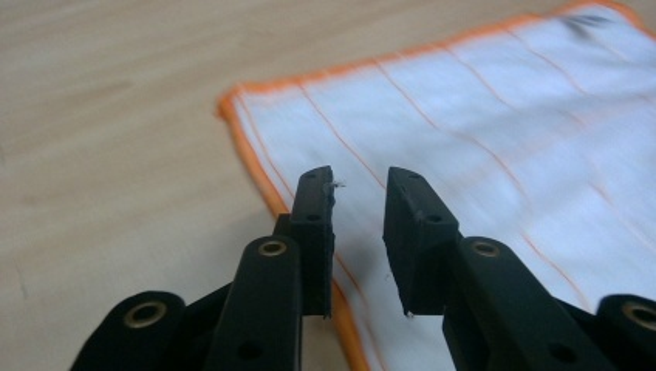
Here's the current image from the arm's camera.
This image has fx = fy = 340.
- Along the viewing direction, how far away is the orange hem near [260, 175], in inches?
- 6.0 inches
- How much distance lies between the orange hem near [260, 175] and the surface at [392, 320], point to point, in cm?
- 8.3 centimetres
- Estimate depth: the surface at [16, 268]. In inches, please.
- 5.1 inches
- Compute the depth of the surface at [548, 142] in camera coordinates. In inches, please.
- 6.7 inches
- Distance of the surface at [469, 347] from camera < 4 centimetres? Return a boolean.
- false
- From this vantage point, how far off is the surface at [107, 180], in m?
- 0.149 metres
